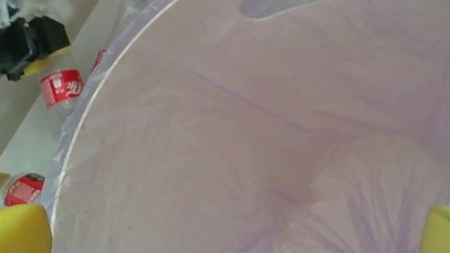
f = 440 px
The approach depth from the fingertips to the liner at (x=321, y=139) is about 11 in.
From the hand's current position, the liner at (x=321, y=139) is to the right.
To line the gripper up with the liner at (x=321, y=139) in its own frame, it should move 3 in right and 7 in down.
